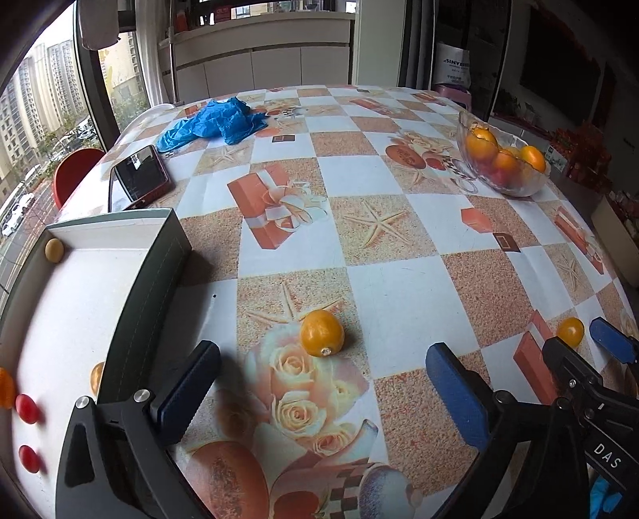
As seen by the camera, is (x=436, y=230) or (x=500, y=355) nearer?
(x=500, y=355)

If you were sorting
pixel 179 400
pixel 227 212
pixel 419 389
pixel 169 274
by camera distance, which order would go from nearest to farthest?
pixel 179 400, pixel 419 389, pixel 169 274, pixel 227 212

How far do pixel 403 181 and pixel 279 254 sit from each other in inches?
5.11

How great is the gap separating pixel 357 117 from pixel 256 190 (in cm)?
21.5

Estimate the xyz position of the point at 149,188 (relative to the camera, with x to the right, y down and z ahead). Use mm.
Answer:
(-169, -83, 187)

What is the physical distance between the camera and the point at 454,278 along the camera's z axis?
13.8 centimetres

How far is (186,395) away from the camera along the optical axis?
0.229 feet

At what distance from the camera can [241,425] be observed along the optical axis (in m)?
0.091

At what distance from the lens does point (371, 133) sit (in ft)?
0.858

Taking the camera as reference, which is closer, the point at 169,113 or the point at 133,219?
the point at 133,219

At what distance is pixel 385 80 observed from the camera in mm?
1092

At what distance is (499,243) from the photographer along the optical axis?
6.22 inches

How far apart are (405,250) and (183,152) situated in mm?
279

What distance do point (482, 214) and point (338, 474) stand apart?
0.701 feet

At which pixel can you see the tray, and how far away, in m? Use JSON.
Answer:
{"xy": [152, 288], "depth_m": 0.107}

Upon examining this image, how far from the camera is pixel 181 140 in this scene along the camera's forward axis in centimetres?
25.7

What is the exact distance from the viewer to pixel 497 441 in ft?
0.135

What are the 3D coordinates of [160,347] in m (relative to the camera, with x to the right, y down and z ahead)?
(-0.089, 0.041, 0.110)
